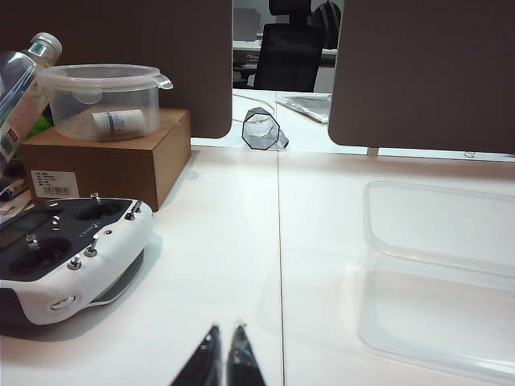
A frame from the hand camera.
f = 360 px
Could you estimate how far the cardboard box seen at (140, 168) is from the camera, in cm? 47.1 cm
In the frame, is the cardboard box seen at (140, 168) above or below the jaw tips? above
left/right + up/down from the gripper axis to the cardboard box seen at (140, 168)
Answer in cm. left 15.4 cm, then down 12.0 cm
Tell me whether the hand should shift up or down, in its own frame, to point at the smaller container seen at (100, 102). down
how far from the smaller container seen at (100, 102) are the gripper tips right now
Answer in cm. 44.2 cm
